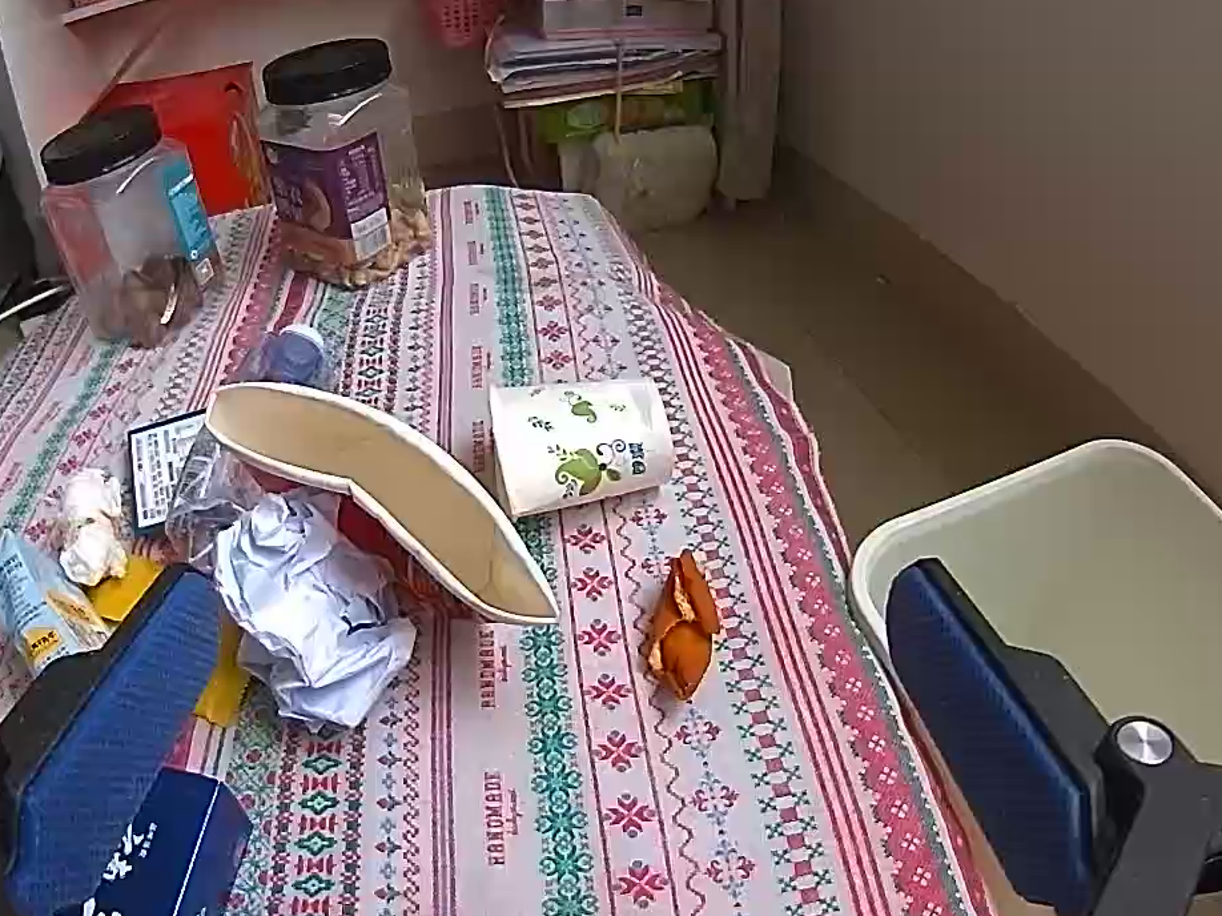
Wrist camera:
> If a marble started at the cream bin at pixel column 1105, row 607 and rolled straight toward the left edge of the photo, would it cross the photo's centre line?
yes
> In OpenGL-style texture coordinates with v = 0 at the bottom of the image, which has the greater v, the peel at pixel column 676, row 626 or the paper cup at pixel column 579, row 445?
the paper cup
> Is it false that the cream bin at pixel column 1105, row 607 sits right of the photo's centre?
no
